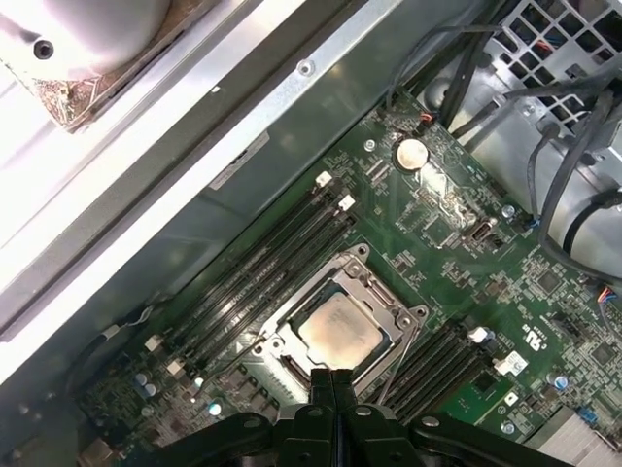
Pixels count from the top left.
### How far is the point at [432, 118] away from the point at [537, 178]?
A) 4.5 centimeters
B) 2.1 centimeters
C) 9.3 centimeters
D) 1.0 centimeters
C

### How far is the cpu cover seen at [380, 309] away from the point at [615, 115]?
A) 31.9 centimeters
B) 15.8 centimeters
B

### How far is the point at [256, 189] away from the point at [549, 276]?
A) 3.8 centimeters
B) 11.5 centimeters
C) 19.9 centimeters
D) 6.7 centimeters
C

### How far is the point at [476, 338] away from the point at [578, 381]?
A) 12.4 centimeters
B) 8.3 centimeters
B

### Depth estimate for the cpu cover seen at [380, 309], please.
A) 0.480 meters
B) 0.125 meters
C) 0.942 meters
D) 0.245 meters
D

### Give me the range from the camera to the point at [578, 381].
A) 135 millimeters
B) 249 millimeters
B

